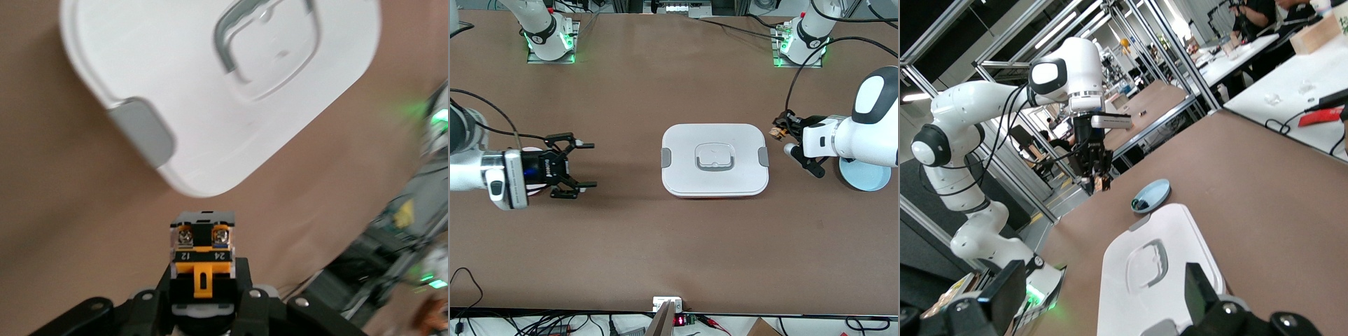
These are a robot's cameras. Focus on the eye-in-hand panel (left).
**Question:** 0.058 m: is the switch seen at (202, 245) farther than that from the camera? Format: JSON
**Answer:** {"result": true}

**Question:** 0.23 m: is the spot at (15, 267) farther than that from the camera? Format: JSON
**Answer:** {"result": true}

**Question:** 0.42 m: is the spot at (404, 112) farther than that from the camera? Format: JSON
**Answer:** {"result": true}

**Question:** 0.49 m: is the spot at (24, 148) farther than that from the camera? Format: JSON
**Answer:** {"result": false}

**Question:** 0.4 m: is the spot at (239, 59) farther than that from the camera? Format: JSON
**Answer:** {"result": false}

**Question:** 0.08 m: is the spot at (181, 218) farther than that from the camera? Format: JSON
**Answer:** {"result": true}

